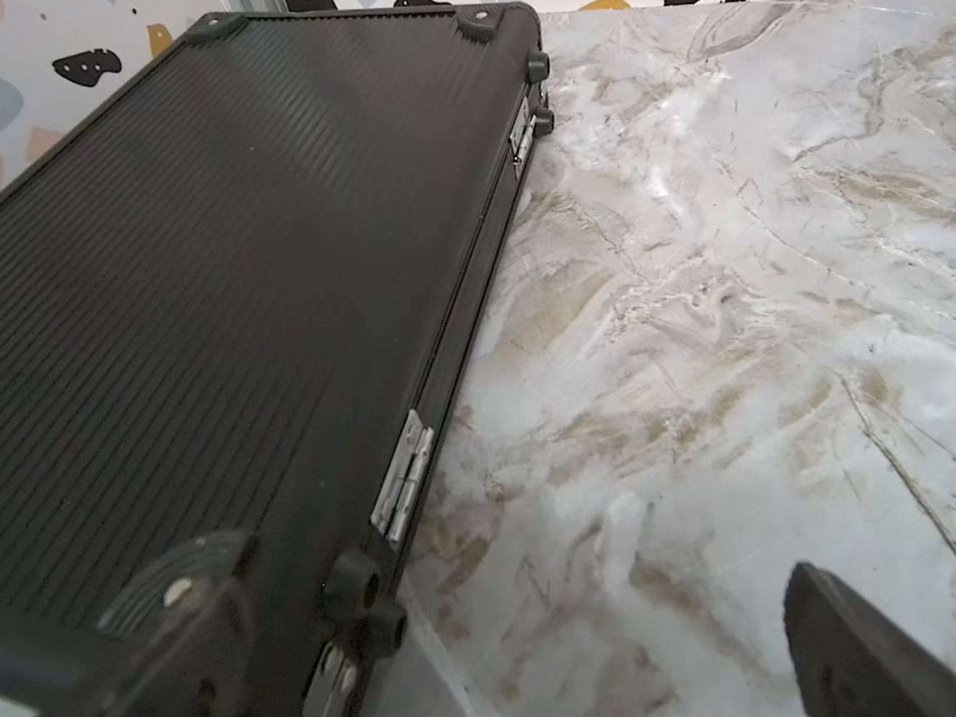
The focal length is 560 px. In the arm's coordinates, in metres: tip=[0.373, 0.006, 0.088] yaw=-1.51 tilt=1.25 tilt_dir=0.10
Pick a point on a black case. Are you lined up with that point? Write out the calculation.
Black case: at (128, 391)
Going straight down, the gripper lands at: (552, 704)
Gap right in the picture ≈ -0.115 m
Gap up in the picture ≈ 0.062 m
Picture right, in the arm's axes = (cos(yaw), sin(yaw)) = (cos(-1.51), sin(-1.51)) = (0.061, -0.998)
Picture up, in the arm's axes = (-sin(yaw), cos(yaw)) = (0.998, 0.061)
Move = gap right × picture right + gap up × picture up = -0.115 × (0.061, -0.998) + 0.062 × (0.998, 0.061) = (0.055, 0.119) m
Goal = tip + move = (0.373, 0.006) + (0.055, 0.119) = (0.428, 0.125) m
Length of the move = √(0.055² + 0.119²) = 0.131 m
Lined up (within 0.02 m)? 0.131 ≥ 0.02, so no
